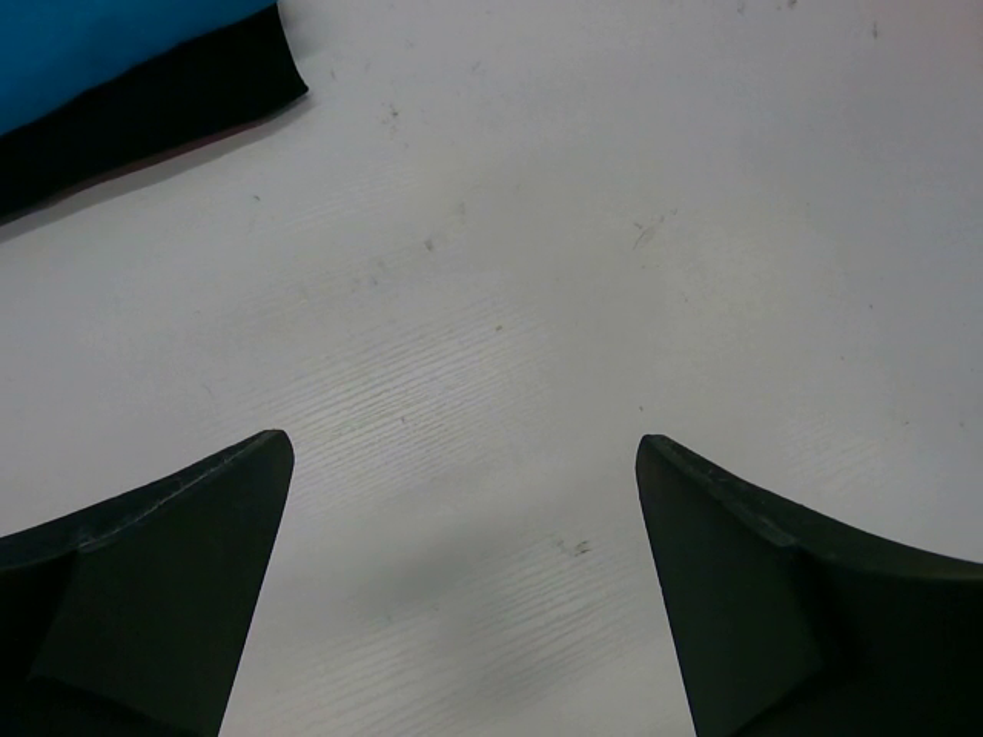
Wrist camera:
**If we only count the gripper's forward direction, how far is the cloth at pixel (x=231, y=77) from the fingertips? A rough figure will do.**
24 cm

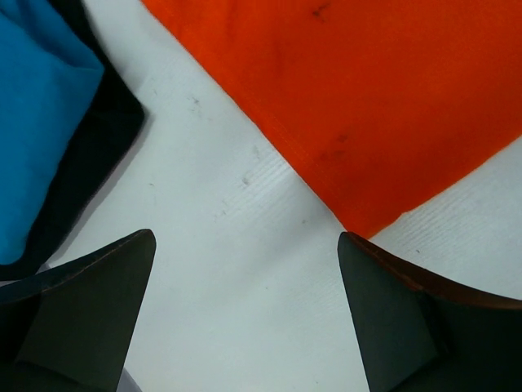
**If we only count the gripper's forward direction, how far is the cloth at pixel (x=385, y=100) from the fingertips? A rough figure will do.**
13 cm

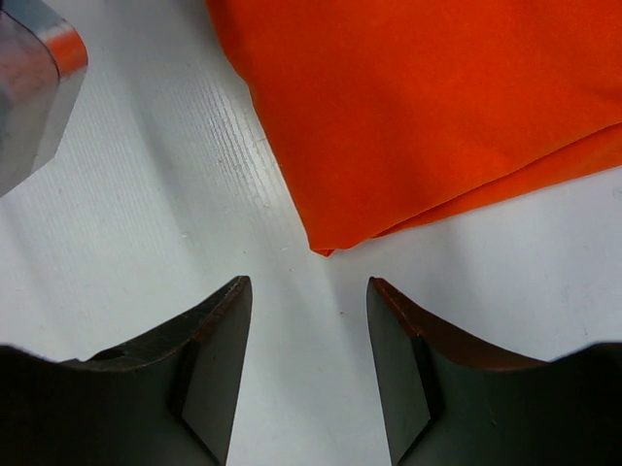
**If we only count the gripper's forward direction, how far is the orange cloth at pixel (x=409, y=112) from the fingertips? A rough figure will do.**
7 cm

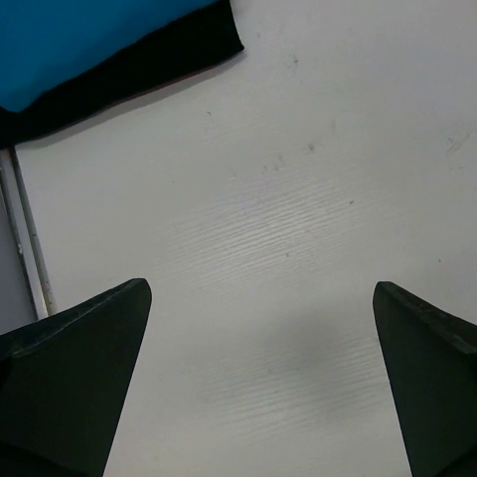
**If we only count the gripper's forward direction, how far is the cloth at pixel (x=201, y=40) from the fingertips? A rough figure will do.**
27 cm

